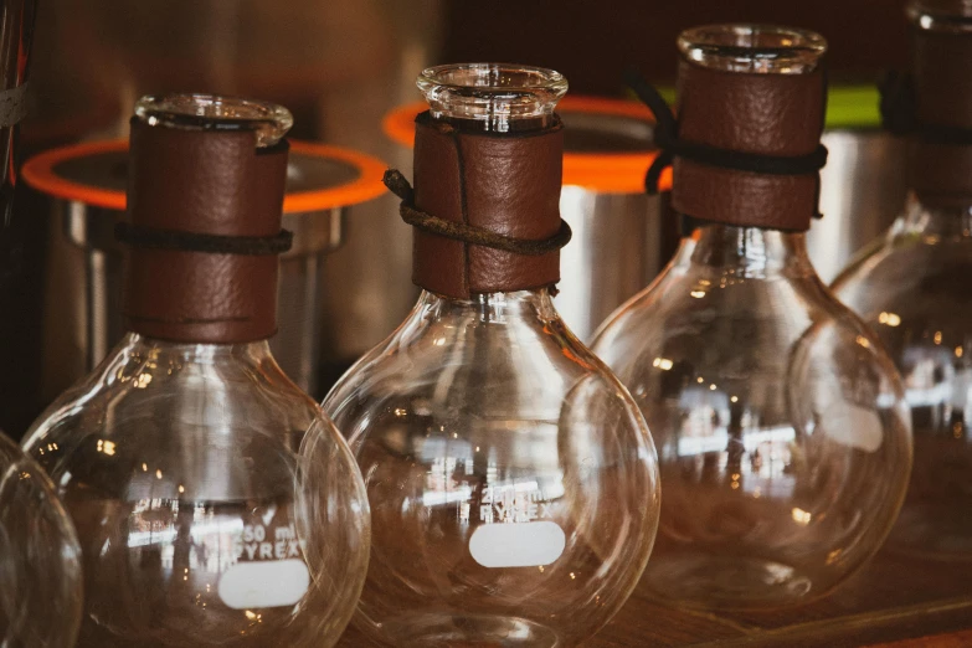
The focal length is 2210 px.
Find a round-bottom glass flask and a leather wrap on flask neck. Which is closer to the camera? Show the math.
Round-bottom glass flask: pixel (757, 358), depth ≈ 56.1 cm
Leather wrap on flask neck: pixel (202, 207), depth ≈ 47.6 cm
Comparison: 47.6 < 56.1
Closer to the camera: leather wrap on flask neck
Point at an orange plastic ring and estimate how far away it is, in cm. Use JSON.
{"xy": [292, 201], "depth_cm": 68.0}
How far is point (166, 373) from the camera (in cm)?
49.0
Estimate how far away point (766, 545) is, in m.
0.57
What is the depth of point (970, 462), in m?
0.61
